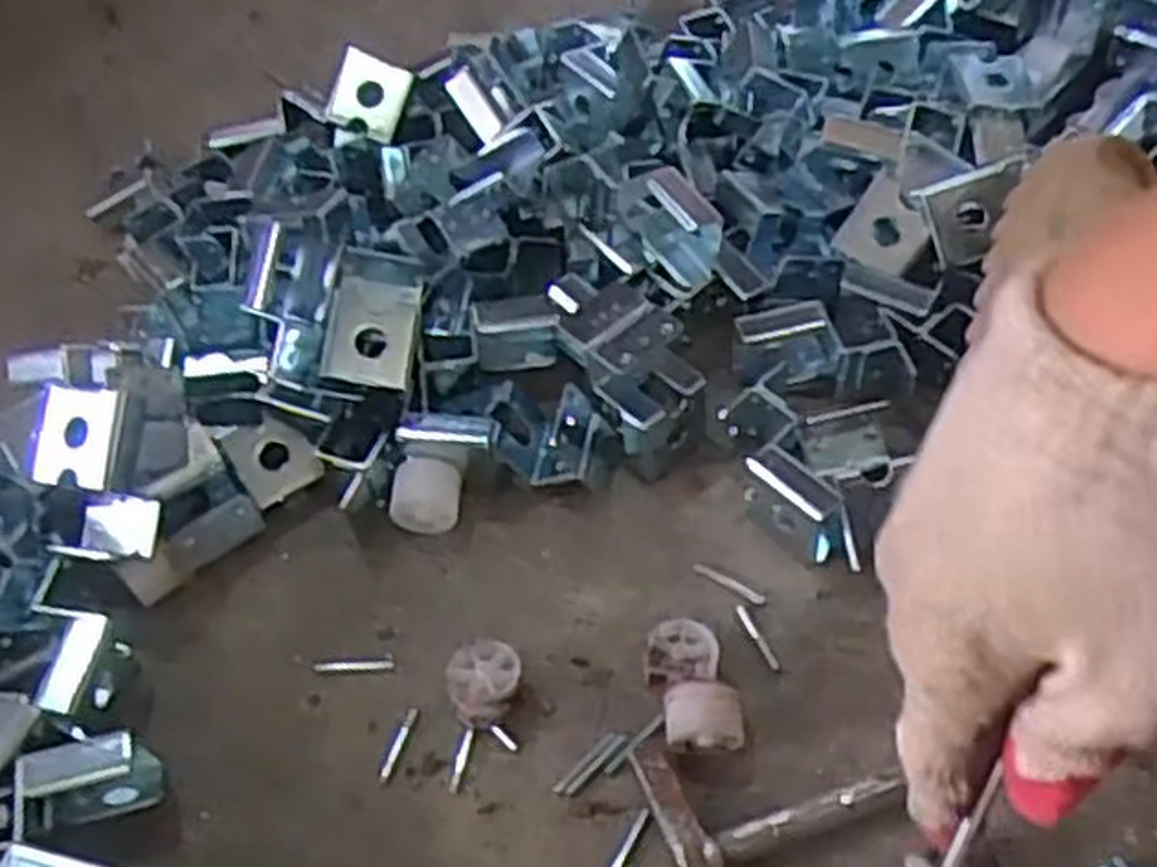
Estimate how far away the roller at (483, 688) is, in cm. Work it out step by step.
Edge pixels: (483, 639), (483, 726)
Physical size ≈ 4.0 cm
Size in the image = 726 - 639 = 87 px
Focal length ≈ 1210 px
Depth = focal length × physical size / size in the image = 1210 × 4.0 / 87 = 55.6 cm
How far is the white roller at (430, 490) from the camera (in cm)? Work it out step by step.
Edge pixels: (425, 456), (425, 535)
Physical size ≈ 4.1 cm
Size in the image = 535 - 456 = 79 px
Depth = focal length × physical size / size in the image = 1210 × 4.1 / 79 = 62.8 cm
